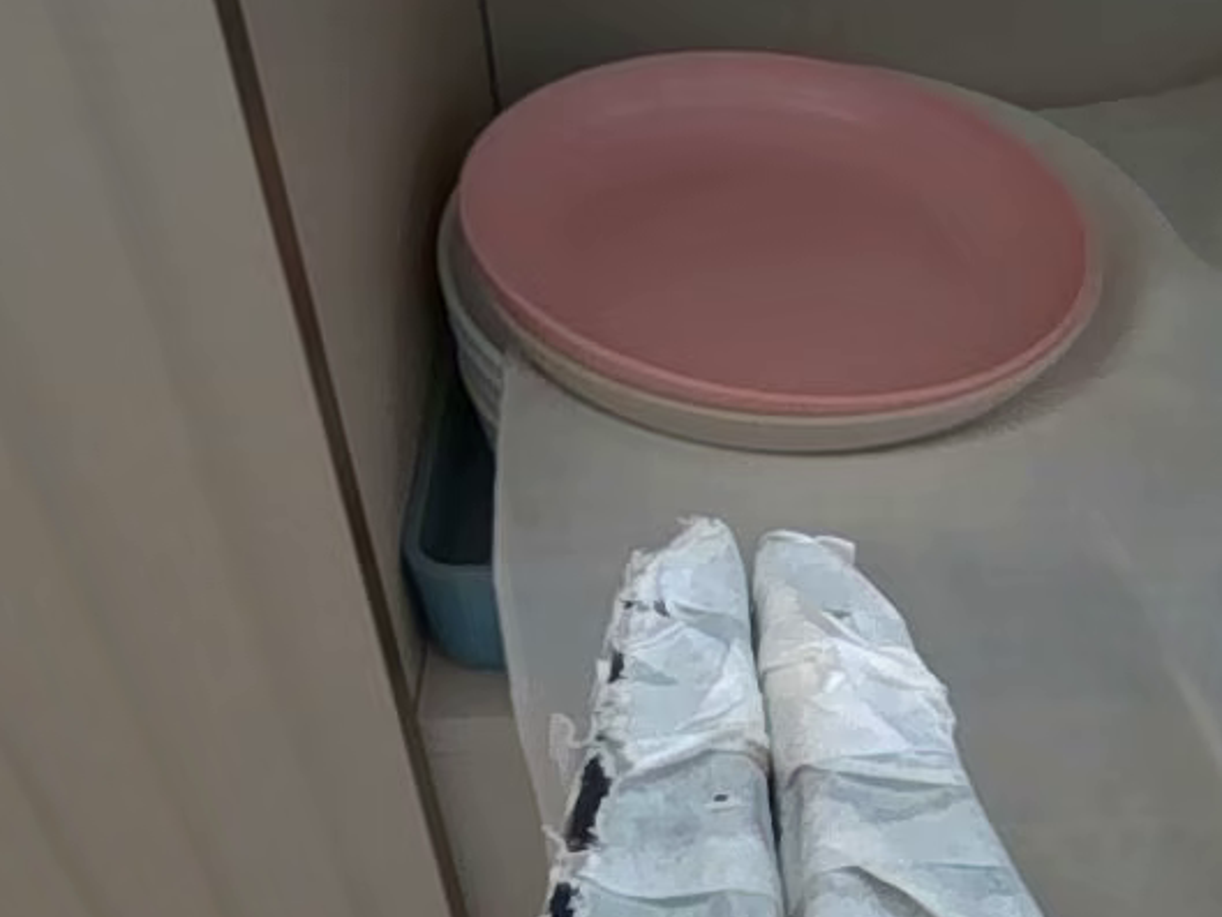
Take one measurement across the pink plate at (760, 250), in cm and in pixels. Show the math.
Real span ≈ 19.3 cm
Endpoints: (451, 210), (1099, 295)
Span in the image = √((1099 - 451)² + (295 - 210)²) = 654 px
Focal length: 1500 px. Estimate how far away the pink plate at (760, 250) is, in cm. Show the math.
Distance = focal length × real span / span in the image = 1500 × 19.3 / 654 = 44.3 cm
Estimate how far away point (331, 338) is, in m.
0.34
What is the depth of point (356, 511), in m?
0.37
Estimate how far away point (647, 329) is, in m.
0.44
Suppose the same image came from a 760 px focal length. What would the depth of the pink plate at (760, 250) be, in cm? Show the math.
Distance = focal length × real span / span in the image = 760 × 19.3 / 654 = 22.4 cm
